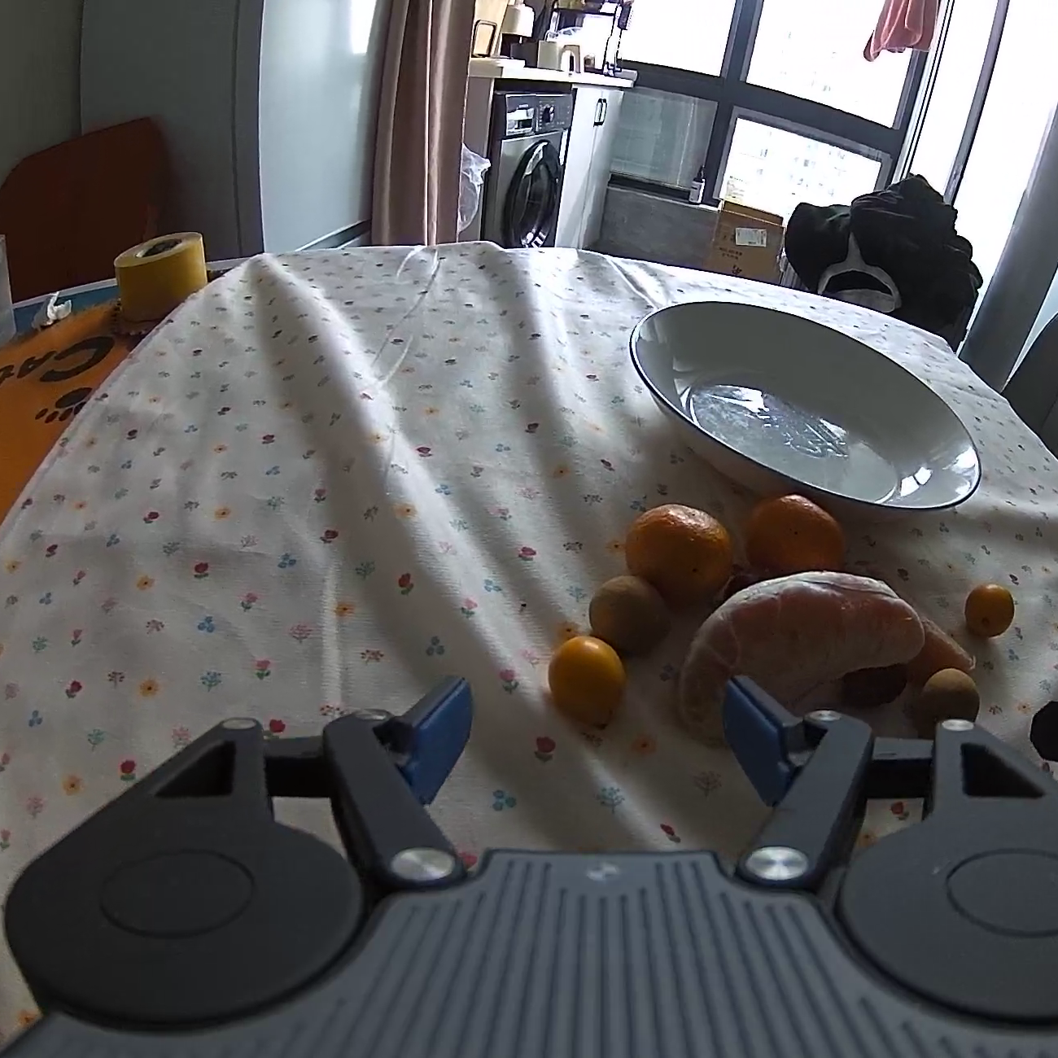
**How wide does the small orange fruit at pixel column 678, row 548 measure in cm?**
4.0

**Which is more close to camera, the yellow tape roll or the brown fruit at pixel column 628, row 611?**
brown fruit

